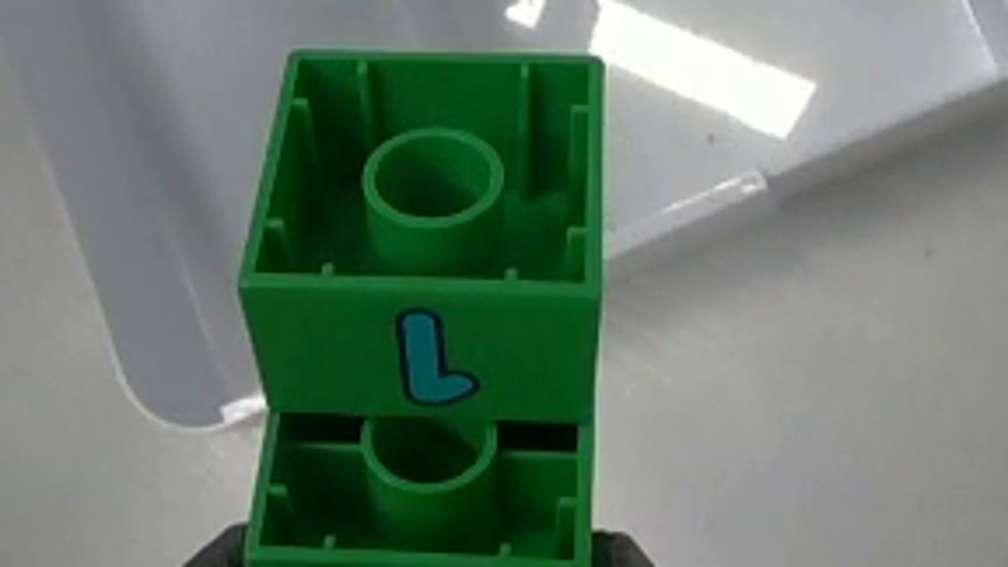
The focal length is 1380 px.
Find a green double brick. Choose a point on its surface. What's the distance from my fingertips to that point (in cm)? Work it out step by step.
Where the fingertips would meet: pixel (426, 562), depth ≈ 14.9 cm
Green double brick: pixel (421, 285), depth ≈ 12.1 cm
Forward = object depth - fingertip depth = 12.1 - 14.9 = -2.8 cm
Right of the fingertips ≈ 0.1 cm
Down from the fingertips ≈ -2.8 cm
Distance = √(forward² + right² + down²) = √((-2.8)² + 0.1² + (-2.8)²) = 4.0 cm
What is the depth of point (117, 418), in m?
0.332
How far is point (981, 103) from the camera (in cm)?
26.7
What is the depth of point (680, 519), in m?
0.295
